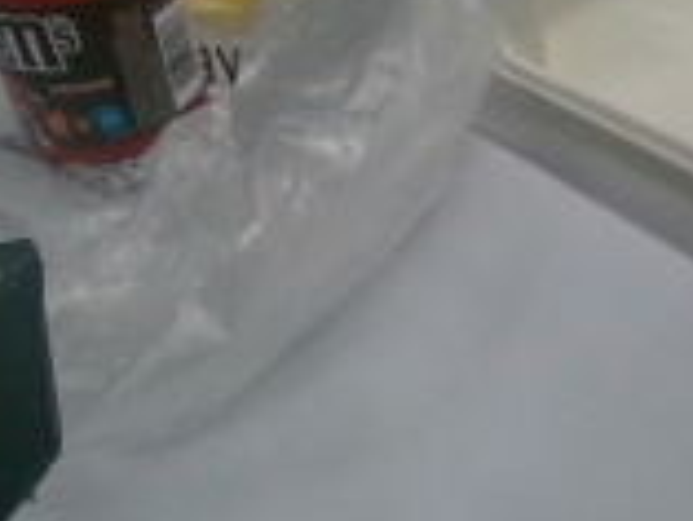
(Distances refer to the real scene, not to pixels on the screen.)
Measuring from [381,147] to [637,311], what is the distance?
81 mm

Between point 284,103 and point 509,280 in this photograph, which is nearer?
point 284,103

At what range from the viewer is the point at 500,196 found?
284 mm

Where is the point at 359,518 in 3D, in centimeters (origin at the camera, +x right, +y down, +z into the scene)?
(0.3, 5.5, 21.0)

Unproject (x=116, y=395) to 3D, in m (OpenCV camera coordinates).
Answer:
(-0.045, 0.026, 0.197)

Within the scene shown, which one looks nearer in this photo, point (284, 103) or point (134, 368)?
point (134, 368)

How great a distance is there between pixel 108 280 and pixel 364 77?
0.082m

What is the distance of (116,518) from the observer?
0.219 metres

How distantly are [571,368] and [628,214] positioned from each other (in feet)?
0.200

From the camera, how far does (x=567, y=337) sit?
24.0 centimetres

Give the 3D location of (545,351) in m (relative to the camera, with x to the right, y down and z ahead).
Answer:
(0.050, 0.022, 0.237)

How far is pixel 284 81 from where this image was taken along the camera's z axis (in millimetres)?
243

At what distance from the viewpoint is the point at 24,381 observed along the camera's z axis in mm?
79

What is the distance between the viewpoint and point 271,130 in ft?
0.708

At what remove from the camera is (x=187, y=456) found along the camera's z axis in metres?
0.228

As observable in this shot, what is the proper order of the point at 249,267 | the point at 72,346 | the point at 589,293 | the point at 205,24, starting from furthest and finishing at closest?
the point at 205,24 → the point at 589,293 → the point at 72,346 → the point at 249,267

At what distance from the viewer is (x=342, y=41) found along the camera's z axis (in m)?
0.252

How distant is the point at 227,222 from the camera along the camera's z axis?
20.2cm

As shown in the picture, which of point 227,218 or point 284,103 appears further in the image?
point 284,103

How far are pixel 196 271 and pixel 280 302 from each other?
0.060ft

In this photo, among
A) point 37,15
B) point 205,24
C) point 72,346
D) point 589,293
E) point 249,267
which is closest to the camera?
point 249,267

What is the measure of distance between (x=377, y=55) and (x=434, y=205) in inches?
2.53

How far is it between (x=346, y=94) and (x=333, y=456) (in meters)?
0.084
